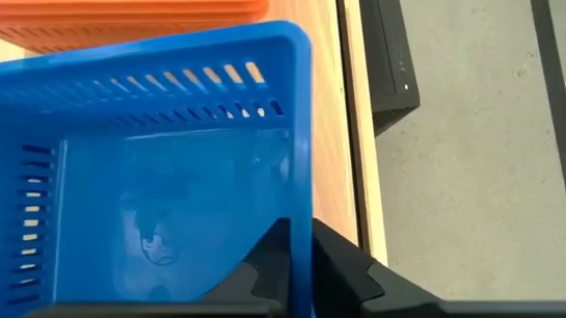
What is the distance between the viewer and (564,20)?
4.554ft

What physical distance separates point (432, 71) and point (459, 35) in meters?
0.188

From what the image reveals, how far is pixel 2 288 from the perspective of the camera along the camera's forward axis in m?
0.152

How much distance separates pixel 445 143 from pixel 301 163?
133.0 cm

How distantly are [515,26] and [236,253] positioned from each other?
5.364 ft

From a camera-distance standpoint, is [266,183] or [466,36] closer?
[266,183]

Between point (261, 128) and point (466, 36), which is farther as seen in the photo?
point (466, 36)

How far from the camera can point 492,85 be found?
1.324 metres

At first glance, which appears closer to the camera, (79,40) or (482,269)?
(79,40)

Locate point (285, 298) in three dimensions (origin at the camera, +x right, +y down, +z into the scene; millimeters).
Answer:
(0, 25, 60)

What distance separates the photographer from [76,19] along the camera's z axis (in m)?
0.151

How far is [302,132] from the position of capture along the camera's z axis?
0.293 ft

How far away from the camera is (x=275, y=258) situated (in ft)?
0.242

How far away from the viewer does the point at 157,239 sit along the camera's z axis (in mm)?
171

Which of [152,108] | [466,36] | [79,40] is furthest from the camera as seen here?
[466,36]

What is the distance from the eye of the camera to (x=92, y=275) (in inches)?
6.86

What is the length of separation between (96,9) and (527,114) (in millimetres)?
1544

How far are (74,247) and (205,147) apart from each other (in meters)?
0.093

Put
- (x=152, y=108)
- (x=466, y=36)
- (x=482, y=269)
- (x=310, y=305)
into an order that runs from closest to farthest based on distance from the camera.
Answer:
(x=310, y=305) → (x=152, y=108) → (x=482, y=269) → (x=466, y=36)

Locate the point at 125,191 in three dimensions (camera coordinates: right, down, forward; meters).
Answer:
(-0.085, 0.018, 0.177)

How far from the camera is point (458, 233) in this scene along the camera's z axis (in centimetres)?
121.6

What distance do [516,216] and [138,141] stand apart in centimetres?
142.6

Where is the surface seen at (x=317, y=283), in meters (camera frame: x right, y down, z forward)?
(0.009, 0.033, 0.087)
